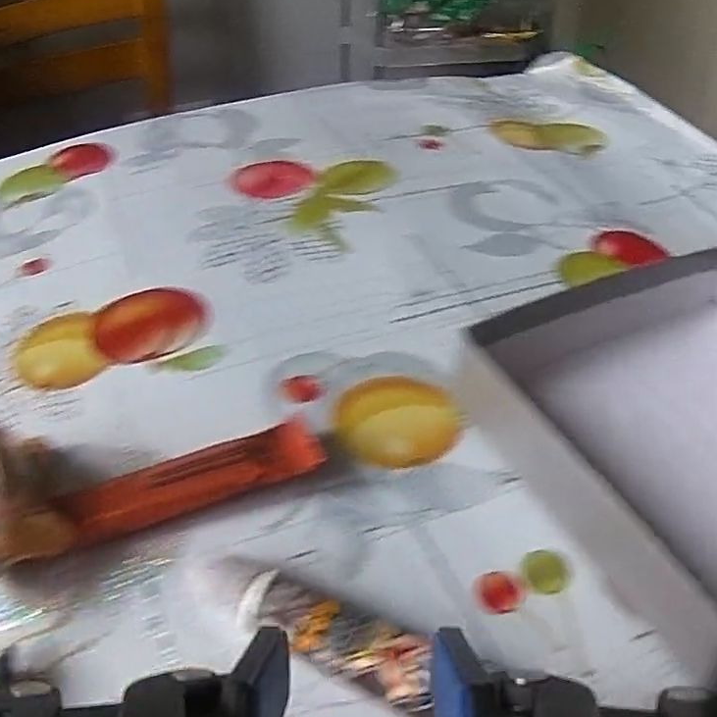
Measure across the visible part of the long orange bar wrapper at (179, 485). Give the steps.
True span: about 9.8 cm
Edges: (74, 522), (317, 439)
Apparent span = sqrt((317 - 74)^2 + (522 - 439)^2) = 257 px
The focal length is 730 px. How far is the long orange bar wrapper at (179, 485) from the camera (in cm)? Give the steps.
Depth = focal length * true span / apparent span = 730 * 9.8 / 257 = 27.8 cm
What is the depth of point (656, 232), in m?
0.420
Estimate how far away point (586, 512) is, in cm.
24.9
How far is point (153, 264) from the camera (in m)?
0.387
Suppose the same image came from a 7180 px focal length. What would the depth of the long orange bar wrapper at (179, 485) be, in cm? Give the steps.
Depth = focal length * true span / apparent span = 7180 * 9.8 / 257 = 273.8 cm
